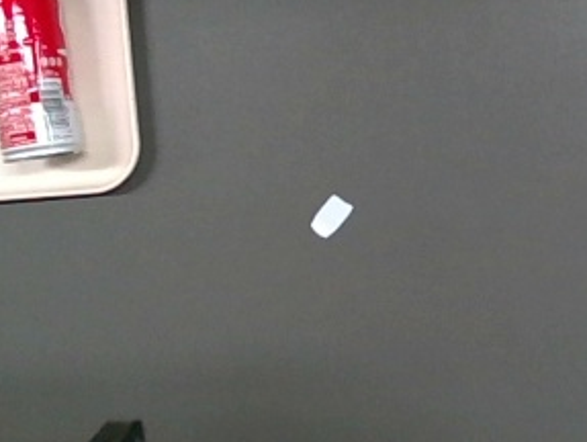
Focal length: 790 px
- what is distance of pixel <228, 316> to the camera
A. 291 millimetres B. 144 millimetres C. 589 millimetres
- C. 589 millimetres
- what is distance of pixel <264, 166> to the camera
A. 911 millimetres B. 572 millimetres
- B. 572 millimetres
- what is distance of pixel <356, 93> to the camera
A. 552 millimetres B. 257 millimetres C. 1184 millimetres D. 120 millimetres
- A. 552 millimetres
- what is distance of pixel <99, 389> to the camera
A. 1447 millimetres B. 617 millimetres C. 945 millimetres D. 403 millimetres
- B. 617 millimetres
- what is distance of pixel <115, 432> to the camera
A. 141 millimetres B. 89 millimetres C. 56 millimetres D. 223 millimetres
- A. 141 millimetres
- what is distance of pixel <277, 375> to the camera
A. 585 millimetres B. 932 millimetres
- A. 585 millimetres
